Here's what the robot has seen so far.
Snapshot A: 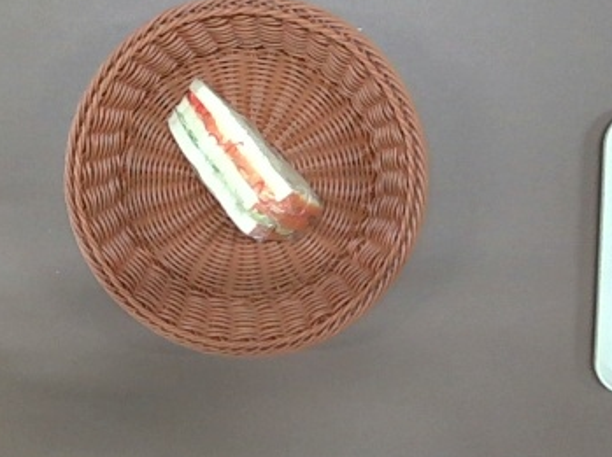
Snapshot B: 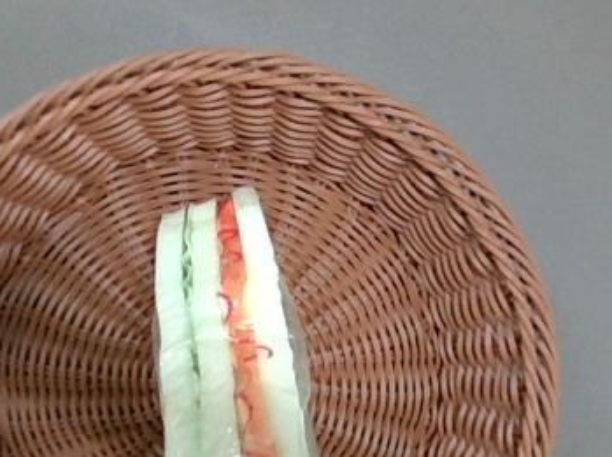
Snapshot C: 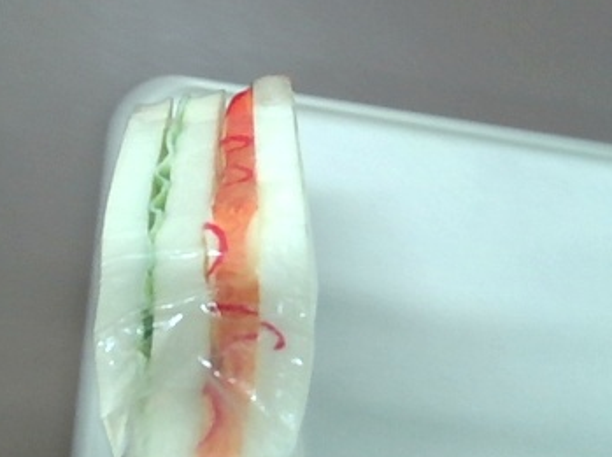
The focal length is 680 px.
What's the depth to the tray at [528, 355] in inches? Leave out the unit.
14.6

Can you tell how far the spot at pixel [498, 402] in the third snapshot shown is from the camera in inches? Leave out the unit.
14.6

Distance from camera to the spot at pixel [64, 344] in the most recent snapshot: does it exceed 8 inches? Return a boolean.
true

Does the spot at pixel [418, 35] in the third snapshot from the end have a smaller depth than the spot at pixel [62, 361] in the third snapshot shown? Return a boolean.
false

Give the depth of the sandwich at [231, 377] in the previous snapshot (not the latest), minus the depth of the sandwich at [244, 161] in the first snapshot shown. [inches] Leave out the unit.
-10.4

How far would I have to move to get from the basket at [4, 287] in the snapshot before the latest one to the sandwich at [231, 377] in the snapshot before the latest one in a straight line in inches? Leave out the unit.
5.5

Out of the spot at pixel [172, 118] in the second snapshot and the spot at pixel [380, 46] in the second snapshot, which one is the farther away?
spot at pixel [380, 46] in the second snapshot

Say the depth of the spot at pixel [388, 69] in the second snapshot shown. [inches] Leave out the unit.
13.6

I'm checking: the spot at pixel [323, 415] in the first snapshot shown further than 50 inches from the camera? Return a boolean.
false

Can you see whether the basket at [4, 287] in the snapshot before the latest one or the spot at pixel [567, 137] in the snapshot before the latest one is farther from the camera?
spot at pixel [567, 137] in the snapshot before the latest one

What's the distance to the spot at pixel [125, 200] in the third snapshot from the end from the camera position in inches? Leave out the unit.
23.2

